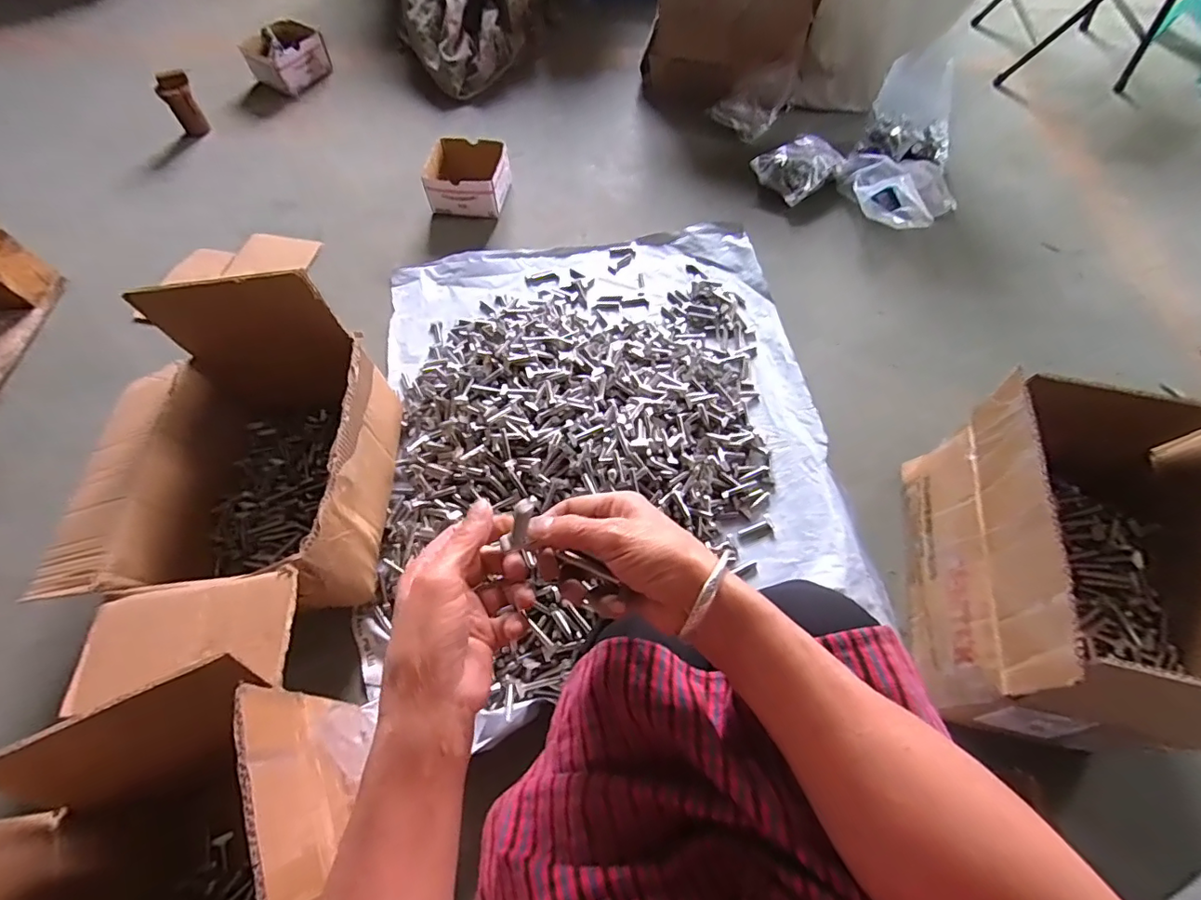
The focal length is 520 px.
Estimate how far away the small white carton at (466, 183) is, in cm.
109.4
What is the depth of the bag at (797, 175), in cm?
111.5
